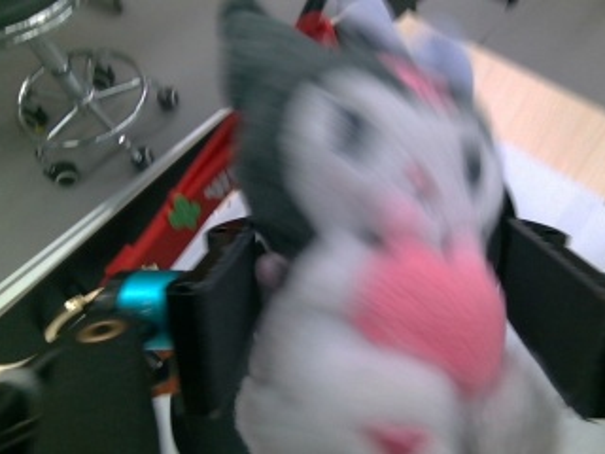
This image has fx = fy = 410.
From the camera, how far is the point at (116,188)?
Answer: 1120 millimetres
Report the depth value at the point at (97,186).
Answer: 1124 millimetres
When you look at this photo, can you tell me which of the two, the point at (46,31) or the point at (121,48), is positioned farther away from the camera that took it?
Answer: the point at (121,48)
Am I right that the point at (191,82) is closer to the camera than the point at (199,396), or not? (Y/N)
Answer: N
